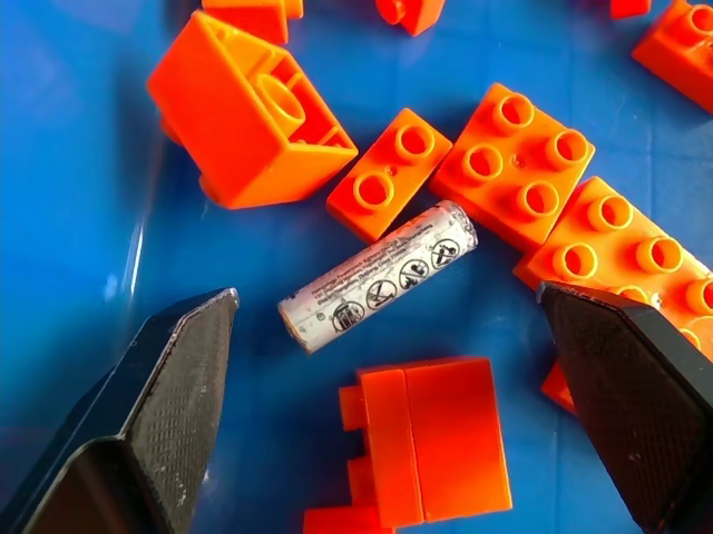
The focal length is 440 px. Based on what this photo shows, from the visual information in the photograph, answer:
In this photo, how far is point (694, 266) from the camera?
110mm

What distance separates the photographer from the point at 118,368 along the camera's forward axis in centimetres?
6.5

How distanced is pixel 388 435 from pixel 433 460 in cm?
1.1

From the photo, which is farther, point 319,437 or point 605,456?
point 319,437

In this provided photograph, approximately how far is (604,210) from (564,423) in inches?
2.19

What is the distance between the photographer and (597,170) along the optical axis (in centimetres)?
12.7

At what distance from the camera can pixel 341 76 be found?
0.12 meters

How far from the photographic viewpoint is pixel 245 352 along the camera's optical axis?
0.351ft

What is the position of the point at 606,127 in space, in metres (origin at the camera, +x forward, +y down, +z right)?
(0.131, -0.042, 0.077)

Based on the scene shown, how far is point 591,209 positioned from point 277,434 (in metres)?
0.10

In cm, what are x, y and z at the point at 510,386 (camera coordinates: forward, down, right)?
(11.3, 3.1, 4.1)

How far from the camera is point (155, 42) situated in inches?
4.29

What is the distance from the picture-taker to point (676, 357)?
64 mm

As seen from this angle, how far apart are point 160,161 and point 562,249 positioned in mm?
102

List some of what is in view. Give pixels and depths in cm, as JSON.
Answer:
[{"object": "orange bricks", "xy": [247, 107], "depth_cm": 8.6}, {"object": "battery", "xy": [379, 277], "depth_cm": 10.2}]

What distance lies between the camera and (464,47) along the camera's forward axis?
130 mm

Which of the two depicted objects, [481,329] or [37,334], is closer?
[37,334]

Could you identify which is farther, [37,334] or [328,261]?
[328,261]
